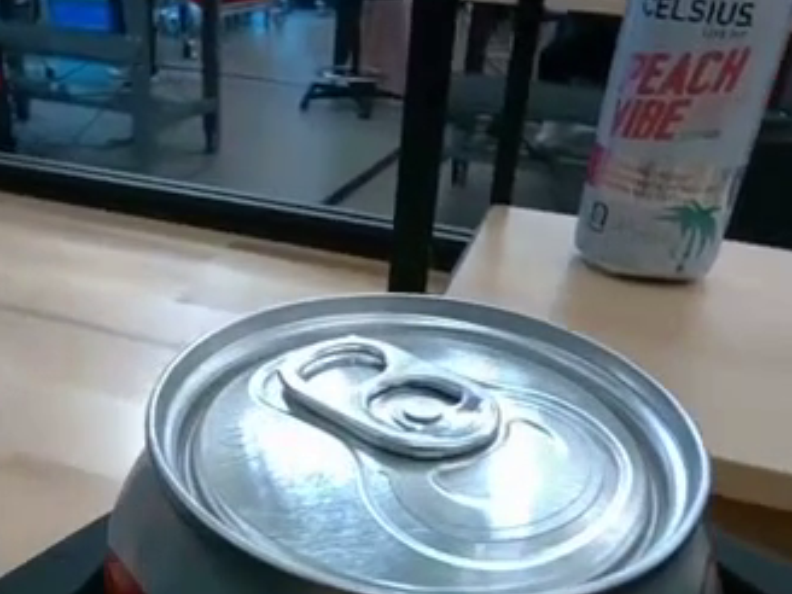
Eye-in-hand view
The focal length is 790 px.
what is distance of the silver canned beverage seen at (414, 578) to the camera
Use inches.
Approximately 2.5 inches.

